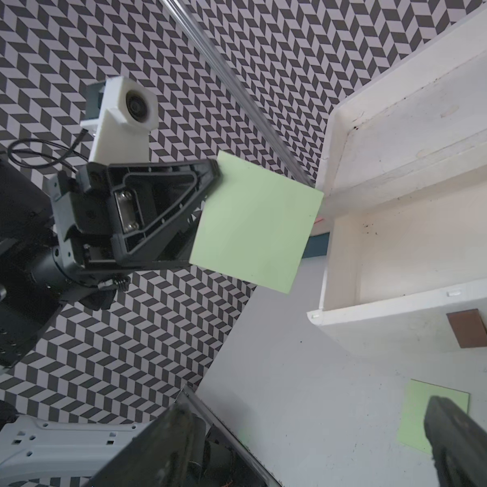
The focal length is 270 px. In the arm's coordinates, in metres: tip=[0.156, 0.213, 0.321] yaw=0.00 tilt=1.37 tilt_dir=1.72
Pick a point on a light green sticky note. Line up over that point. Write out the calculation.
Light green sticky note: pixel (261, 208)
Going straight down, the gripper lands: below the picture
Error right in the picture ≈ -0.018 m
Error up in the picture ≈ 0.123 m
Picture right, in the arm's axes = (cos(yaw), sin(yaw)) = (cos(0.00), sin(0.00)) = (1.000, 0.000)
Picture up, in the arm's axes = (-sin(yaw), cos(yaw)) = (0.000, 1.000)
Move = error right × picture right + error up × picture up = -0.018 × (1.000, 0.000) + 0.123 × (0.000, 1.000) = (-0.018, 0.123) m
Goal = tip + move = (0.156, 0.213) + (-0.018, 0.123) = (0.138, 0.336) m
Length of the move = √((-0.018)² + 0.123²) = 0.124 m
Lined up already (within 0.02 m)? 0.124 ≥ 0.02, so no
